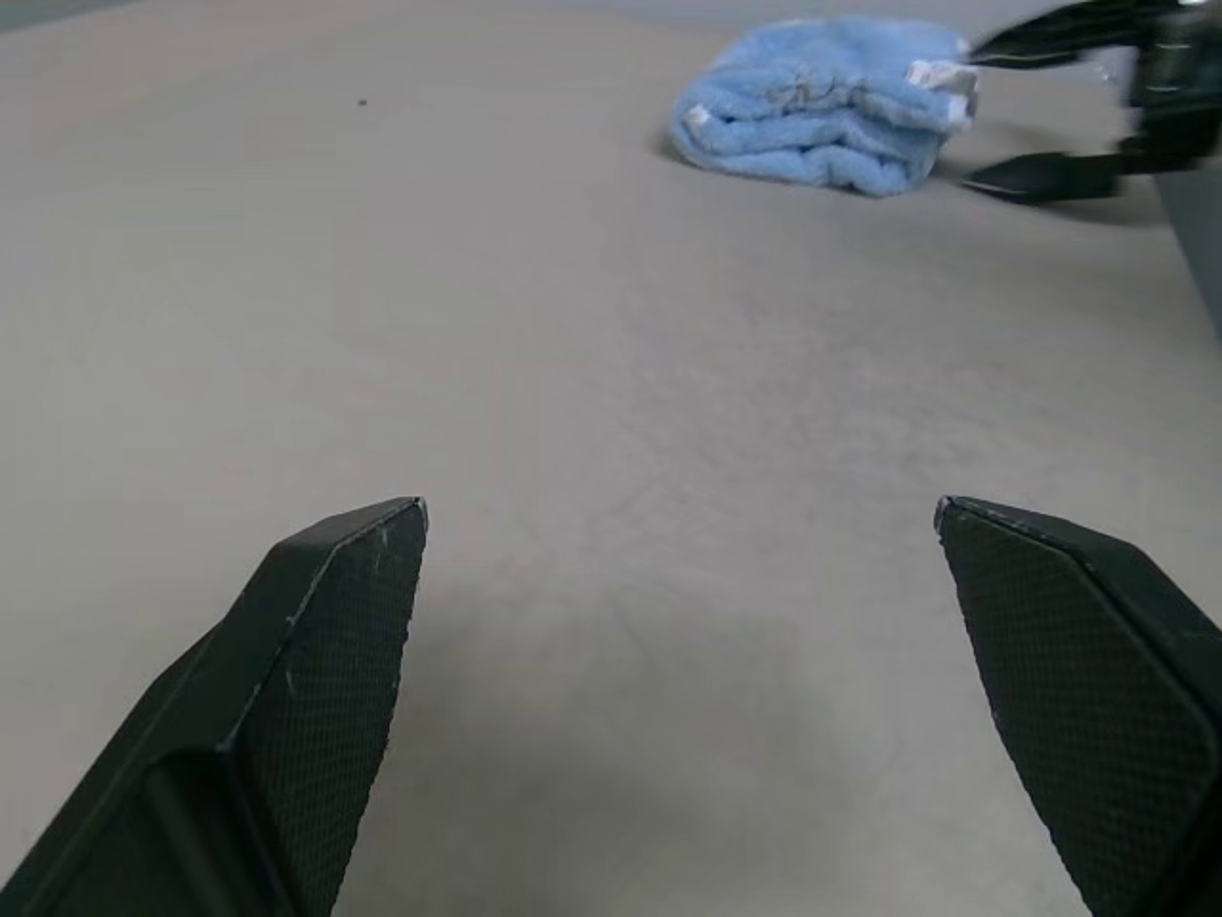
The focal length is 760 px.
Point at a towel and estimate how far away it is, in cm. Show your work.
Location: (850, 104)
Opposite edges: (699, 76), (971, 120)
Apparent size = sqrt((971 - 699)^2 + (120 - 76)^2) = 276 px
Actual size: about 14.5 cm
Distance = focal length * actual size / apparent size = 760 * 14.5 / 276 = 39.9 cm
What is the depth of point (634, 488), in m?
0.225
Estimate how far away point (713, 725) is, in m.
0.167
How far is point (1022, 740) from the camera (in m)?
0.083
